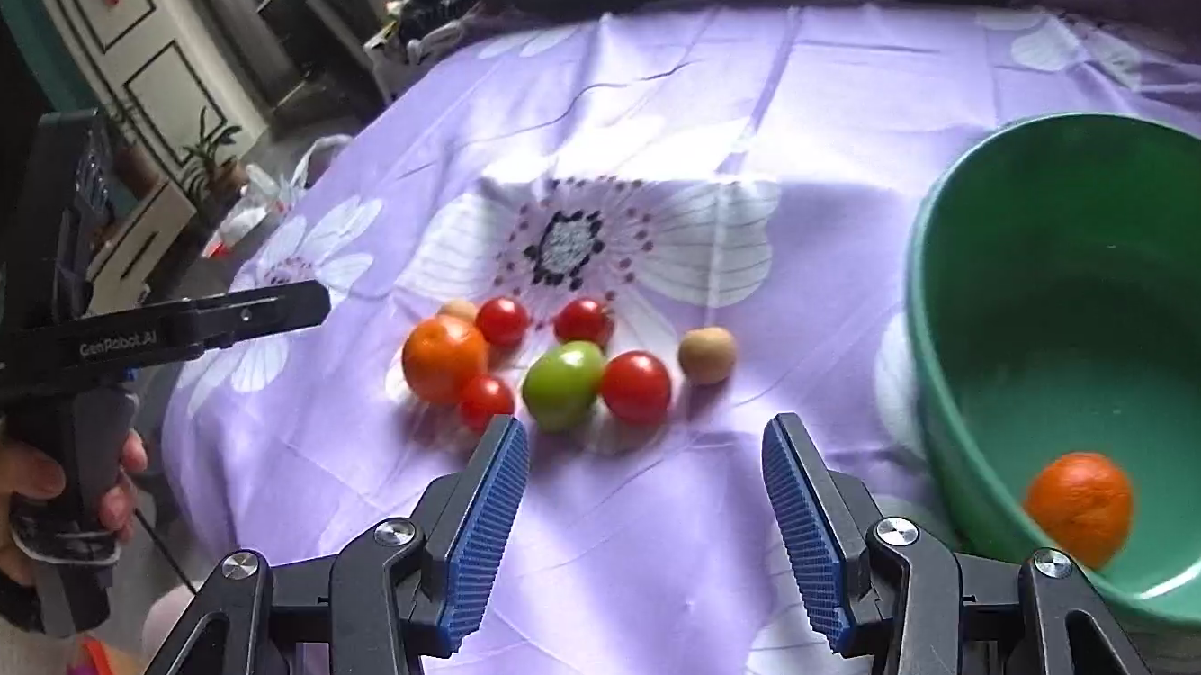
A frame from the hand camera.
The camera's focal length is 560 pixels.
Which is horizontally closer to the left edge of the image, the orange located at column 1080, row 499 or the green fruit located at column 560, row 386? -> the green fruit
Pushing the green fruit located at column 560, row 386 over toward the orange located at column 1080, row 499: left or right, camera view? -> right
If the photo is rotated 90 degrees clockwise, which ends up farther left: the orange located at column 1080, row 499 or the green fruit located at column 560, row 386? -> the orange
